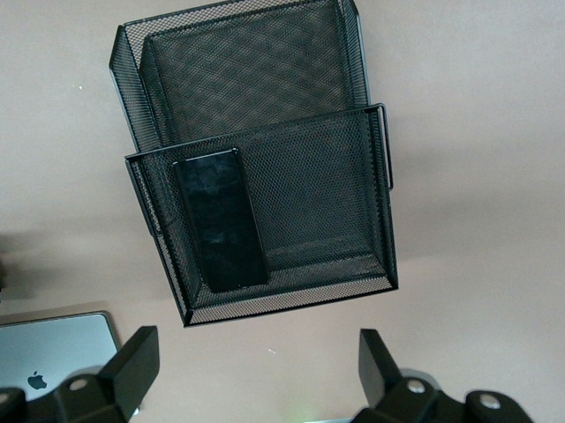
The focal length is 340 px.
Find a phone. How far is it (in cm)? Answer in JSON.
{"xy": [213, 184], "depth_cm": 35.0}
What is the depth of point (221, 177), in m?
0.348
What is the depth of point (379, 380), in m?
0.118
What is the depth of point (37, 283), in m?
0.536
